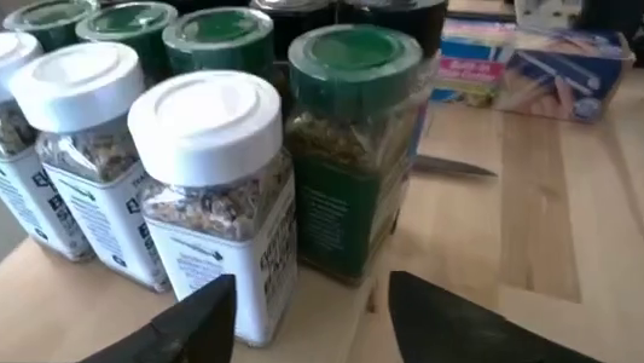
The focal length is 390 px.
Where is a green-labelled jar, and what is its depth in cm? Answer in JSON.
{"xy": [352, 61], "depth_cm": 12.8}
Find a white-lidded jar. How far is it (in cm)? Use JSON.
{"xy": [204, 120], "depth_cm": 10.9}
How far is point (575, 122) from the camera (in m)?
0.34
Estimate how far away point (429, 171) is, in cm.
31.4
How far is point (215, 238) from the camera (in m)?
0.12
